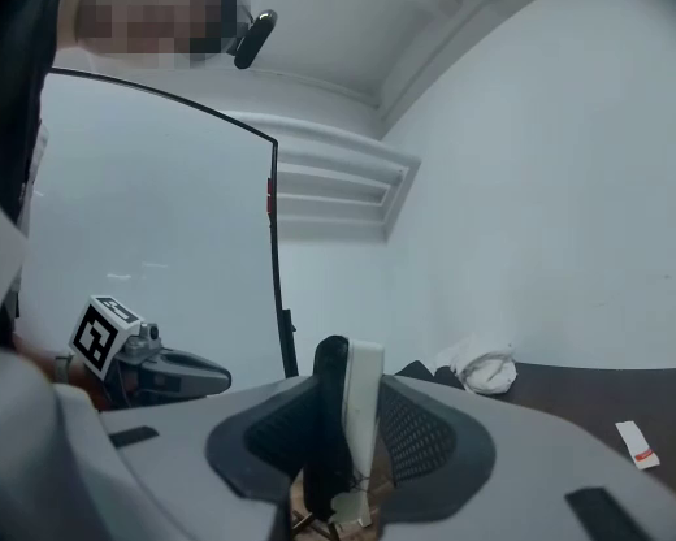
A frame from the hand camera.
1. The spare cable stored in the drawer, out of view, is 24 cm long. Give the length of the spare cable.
24 cm
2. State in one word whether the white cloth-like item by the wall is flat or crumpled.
Crumpled
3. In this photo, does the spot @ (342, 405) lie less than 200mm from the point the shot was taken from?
yes
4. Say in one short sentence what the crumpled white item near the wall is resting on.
The crumpled white item is on the dark tabletop.
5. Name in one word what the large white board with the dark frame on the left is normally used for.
Writing
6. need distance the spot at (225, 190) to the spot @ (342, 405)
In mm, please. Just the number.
560
